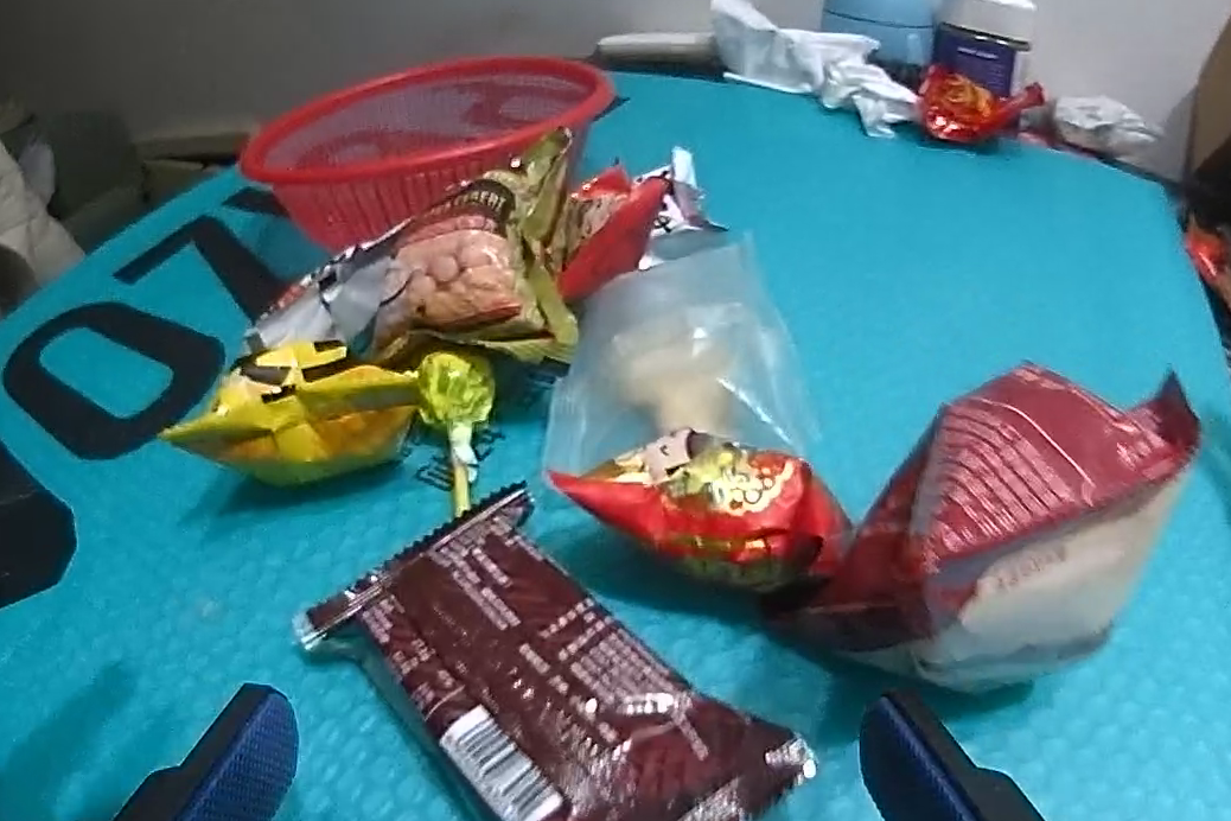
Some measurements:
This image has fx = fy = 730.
### Would a hand coming straight in from the right edge of the frame pass the red wrapper seen at (961, 109)'s horizontal position before reaching the red pouch seen at (737, 516)'s?
A: no B: yes
B

### If the red wrapper seen at (961, 109) is pushed straight away from the red pouch seen at (737, 516), which way does the red wrapper seen at (961, 109) slide in the image, left or right?
A: right B: left
A

### In standard image coordinates, where y grows downward, which of the red pouch seen at (737, 516) or the red wrapper seen at (961, 109) has the larger y value?
A: the red pouch B: the red wrapper
A

### Scanning the photo from top to bottom, do you reach the dark brown snack pack seen at (598, 774) after the red wrapper seen at (961, 109)?
A: no B: yes
B

### Pulled directly away from the camera, would the red wrapper seen at (961, 109) lead the way ahead of the red pouch seen at (737, 516)?
A: no B: yes
B

### If you slide a sheet of paper down over the printed photo from its top edge, which of the dark brown snack pack seen at (598, 774) or the red pouch seen at (737, 516) gets hidden first?
A: the dark brown snack pack B: the red pouch
B

